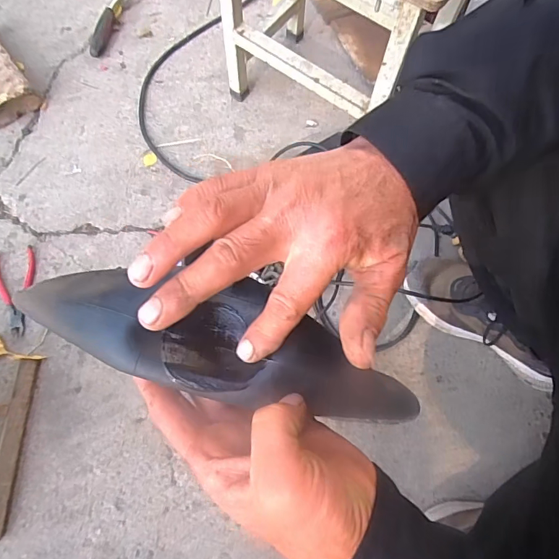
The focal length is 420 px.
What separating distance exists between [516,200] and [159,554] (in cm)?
60.6

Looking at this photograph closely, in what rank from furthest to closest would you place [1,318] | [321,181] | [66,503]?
[1,318], [66,503], [321,181]

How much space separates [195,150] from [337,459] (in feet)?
2.089

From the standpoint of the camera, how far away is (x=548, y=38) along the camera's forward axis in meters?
0.240

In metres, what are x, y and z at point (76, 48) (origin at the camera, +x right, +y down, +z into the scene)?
(-0.386, -0.442, 0.802)

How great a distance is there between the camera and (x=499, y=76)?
229 mm

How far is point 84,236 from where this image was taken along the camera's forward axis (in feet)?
2.297

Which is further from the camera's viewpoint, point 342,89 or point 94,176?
point 94,176

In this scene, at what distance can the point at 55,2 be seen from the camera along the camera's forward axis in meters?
0.833

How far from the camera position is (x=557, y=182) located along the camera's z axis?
0.331 meters

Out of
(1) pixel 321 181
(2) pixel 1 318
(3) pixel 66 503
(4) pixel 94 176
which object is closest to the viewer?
(1) pixel 321 181

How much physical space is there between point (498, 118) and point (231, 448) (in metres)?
0.233

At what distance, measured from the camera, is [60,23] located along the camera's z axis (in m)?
0.822

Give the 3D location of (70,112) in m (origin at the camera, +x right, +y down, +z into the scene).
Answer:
(-0.380, -0.303, 0.765)

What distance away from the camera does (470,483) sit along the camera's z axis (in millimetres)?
597

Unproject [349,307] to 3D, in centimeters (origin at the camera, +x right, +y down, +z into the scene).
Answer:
(3.4, 1.3, 20.5)

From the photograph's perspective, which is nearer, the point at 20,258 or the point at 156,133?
the point at 20,258

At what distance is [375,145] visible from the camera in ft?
0.783

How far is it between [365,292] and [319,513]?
0.103 metres

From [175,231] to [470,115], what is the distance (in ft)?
0.571

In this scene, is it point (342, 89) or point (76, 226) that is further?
point (76, 226)

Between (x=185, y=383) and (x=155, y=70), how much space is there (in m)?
0.745

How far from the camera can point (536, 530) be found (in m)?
0.358
